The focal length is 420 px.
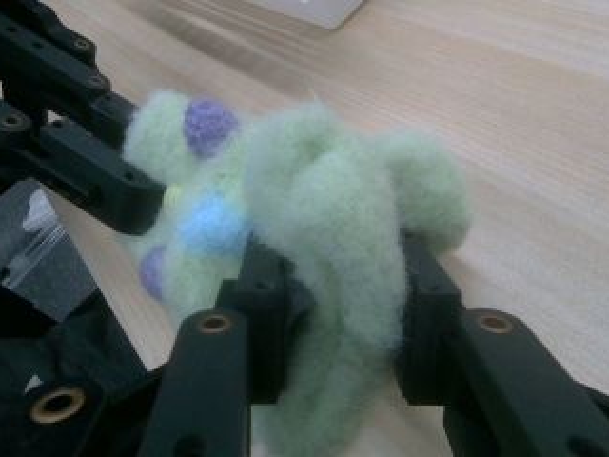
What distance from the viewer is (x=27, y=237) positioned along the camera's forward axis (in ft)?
4.053

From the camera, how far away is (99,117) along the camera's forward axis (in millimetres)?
143

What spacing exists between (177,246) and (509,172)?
4.41 inches

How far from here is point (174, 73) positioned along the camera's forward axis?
0.251 meters

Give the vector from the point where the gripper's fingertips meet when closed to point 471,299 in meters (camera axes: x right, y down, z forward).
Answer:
(0.047, 0.016, 0.017)

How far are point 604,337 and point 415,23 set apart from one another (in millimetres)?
150

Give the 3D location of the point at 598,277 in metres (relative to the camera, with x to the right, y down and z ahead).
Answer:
(0.084, 0.014, 0.120)

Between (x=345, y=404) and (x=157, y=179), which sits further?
(x=157, y=179)

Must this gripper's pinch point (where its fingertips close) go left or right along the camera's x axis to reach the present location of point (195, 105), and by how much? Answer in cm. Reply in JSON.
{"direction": "left", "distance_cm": 3.7}

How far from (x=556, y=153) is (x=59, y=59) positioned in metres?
0.177

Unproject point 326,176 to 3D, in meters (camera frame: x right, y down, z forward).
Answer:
(0.004, -0.010, 0.077)

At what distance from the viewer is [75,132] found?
12.4 centimetres

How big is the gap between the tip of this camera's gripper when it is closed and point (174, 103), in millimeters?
64

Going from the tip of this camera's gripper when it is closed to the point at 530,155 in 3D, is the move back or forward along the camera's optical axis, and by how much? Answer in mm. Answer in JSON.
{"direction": "forward", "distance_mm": 31}

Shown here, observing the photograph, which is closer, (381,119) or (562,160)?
(562,160)

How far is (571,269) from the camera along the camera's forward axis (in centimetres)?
12.3

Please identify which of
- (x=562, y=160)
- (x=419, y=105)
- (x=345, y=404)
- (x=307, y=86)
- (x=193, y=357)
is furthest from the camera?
(x=307, y=86)

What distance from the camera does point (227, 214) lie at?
0.097 meters

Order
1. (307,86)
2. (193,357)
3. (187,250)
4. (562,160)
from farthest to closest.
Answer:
1. (307,86)
2. (562,160)
3. (187,250)
4. (193,357)

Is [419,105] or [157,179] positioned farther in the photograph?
[419,105]

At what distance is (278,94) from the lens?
0.676 ft

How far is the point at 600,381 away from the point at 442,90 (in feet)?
0.378

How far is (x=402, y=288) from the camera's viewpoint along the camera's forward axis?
7.8cm

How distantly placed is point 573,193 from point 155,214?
132 millimetres

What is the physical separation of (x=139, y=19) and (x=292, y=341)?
0.304 m

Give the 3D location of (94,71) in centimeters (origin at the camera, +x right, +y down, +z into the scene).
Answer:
(-7.8, -5.8, 15.0)

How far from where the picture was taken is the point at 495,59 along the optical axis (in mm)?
167
